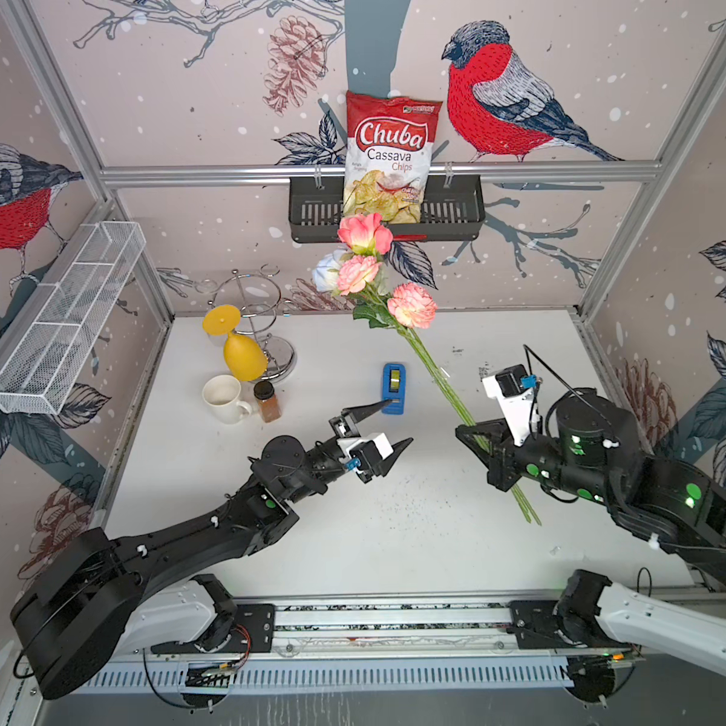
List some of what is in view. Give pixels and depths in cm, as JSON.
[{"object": "white ceramic mug", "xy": [221, 391], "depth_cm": 98.9}, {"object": "chrome wire glass rack", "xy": [256, 296], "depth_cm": 123.4}, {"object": "Chuba cassava chips bag", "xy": [387, 161], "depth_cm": 85.7}, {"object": "yellow plastic wine glass", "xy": [244, 358], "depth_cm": 92.1}]
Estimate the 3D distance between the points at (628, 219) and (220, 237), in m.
0.984
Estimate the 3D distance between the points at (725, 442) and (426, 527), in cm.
56.8
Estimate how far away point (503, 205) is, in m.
1.043
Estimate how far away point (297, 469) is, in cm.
56.6
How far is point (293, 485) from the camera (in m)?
0.594
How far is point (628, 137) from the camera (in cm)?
91.4
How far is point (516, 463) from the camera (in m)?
0.541
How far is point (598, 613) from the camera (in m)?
0.623
